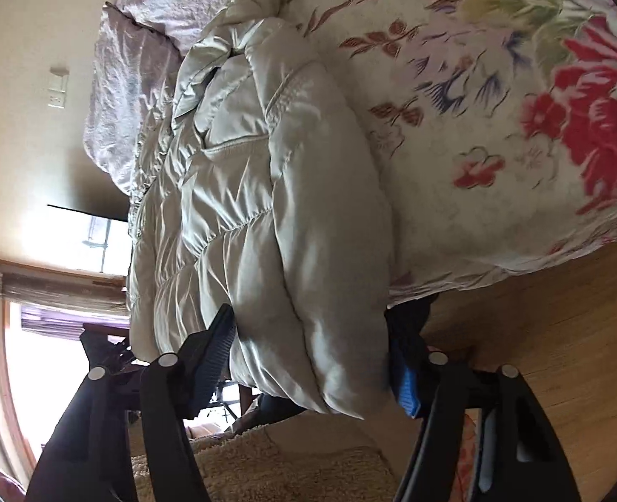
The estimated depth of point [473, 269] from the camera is 8.5cm.
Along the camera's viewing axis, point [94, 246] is 279.5cm out.
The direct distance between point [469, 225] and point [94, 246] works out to 410.7cm.
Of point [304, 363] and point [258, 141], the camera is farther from point [258, 141].
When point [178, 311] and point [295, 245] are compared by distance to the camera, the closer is point [295, 245].
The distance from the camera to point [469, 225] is 7.8cm.
